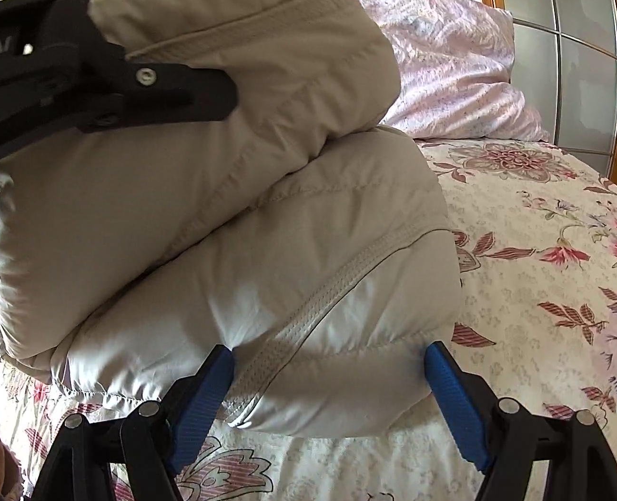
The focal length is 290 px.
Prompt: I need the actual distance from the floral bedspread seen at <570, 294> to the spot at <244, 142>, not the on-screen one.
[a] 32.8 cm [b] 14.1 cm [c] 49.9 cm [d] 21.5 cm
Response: [d] 21.5 cm

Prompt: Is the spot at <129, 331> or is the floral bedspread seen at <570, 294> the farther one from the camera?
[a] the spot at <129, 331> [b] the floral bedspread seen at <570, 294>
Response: [b] the floral bedspread seen at <570, 294>

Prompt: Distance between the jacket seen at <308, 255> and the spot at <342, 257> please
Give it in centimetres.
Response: 1.3 cm

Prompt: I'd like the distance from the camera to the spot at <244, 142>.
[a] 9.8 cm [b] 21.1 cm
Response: [a] 9.8 cm

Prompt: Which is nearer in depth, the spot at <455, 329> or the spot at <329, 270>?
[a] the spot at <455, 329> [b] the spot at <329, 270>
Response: [b] the spot at <329, 270>

